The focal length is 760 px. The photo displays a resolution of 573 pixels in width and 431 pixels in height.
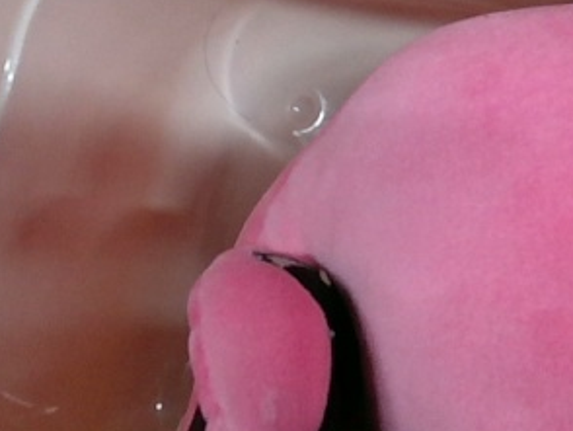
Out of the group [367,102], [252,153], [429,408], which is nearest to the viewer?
[429,408]

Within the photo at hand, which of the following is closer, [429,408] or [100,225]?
[429,408]

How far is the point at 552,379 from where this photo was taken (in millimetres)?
138

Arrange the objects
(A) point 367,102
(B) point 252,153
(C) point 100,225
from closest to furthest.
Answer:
1. (A) point 367,102
2. (C) point 100,225
3. (B) point 252,153

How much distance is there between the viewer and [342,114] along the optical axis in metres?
0.179

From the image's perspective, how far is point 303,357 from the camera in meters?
0.133

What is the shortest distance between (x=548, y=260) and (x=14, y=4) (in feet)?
0.434

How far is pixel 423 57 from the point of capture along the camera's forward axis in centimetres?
17.1

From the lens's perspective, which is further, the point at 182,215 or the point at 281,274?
the point at 182,215

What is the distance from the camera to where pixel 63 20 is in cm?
19.1

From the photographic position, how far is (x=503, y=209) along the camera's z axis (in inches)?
5.89

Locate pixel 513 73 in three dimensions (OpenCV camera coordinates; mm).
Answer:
(49, -31, 158)

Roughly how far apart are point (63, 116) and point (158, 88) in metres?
0.042

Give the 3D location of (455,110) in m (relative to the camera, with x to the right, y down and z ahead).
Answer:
(0.036, -0.023, 0.160)

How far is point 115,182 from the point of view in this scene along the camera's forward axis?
0.234 m

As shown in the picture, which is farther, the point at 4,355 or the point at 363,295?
the point at 4,355

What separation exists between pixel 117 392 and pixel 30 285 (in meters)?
0.061

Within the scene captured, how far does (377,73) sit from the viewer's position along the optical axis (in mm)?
180

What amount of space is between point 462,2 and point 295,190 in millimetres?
78

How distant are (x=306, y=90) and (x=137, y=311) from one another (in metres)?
0.092

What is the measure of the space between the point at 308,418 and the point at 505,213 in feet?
0.186

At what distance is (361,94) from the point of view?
179mm

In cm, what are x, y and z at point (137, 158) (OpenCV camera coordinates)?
(-4.7, -1.8, 24.0)
